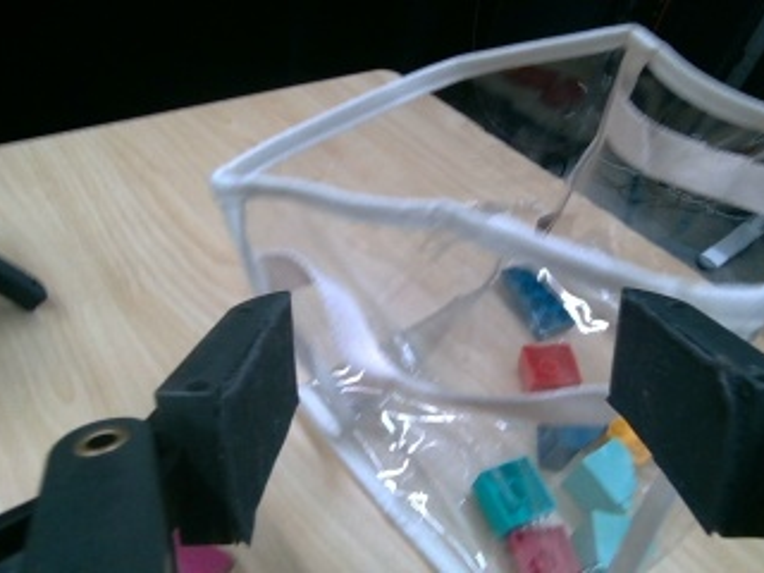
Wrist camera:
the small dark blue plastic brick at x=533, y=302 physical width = 30 millimetres
